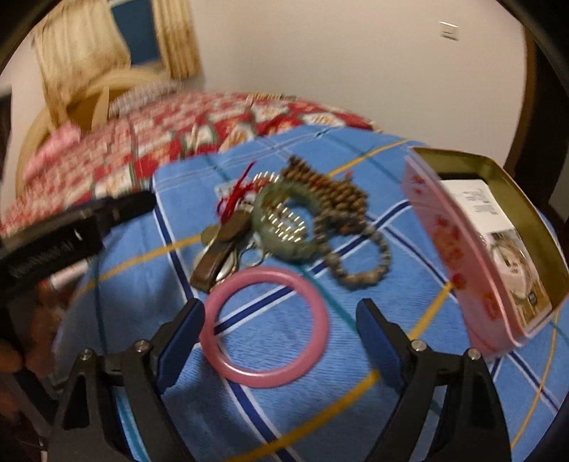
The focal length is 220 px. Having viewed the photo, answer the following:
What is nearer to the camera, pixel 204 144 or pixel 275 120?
pixel 204 144

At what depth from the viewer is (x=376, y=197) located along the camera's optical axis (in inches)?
7.61

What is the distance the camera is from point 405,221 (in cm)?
17.0

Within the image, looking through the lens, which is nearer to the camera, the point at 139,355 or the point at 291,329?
the point at 139,355

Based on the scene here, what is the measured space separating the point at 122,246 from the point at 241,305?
0.12 metres

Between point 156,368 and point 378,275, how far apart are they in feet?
0.44

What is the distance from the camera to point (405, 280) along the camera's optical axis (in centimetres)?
13.4

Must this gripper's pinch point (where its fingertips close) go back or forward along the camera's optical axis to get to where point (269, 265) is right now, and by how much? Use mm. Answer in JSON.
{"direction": "forward", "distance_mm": 25}

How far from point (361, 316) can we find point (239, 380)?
7.4 centimetres

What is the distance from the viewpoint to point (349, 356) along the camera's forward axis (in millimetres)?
107

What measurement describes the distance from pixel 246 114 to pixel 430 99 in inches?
42.92

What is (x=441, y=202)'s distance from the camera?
0.445ft

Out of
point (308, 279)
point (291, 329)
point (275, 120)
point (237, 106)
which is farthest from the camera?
point (237, 106)

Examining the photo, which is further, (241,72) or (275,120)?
(241,72)

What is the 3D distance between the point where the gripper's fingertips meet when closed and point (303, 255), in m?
0.04

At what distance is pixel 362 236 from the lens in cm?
16.5

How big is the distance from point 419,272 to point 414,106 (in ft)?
4.12

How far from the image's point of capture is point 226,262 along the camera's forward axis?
0.497 feet

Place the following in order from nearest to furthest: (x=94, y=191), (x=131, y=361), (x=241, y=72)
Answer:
(x=131, y=361)
(x=94, y=191)
(x=241, y=72)

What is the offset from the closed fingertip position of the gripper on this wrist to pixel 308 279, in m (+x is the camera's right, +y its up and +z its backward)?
(0.020, 0.012, -0.015)

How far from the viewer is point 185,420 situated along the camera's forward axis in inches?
3.21

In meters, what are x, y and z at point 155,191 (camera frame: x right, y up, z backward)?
(-0.127, 0.054, -0.196)

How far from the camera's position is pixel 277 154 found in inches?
9.69

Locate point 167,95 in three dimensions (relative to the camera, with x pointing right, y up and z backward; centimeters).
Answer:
(-85.1, 114.4, -123.8)

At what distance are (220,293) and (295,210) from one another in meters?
0.09

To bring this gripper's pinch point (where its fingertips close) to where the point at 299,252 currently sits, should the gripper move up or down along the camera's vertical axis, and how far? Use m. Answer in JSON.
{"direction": "up", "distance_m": 0.030}

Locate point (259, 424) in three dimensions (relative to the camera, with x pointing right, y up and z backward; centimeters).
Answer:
(-0.9, -9.4, -8.3)
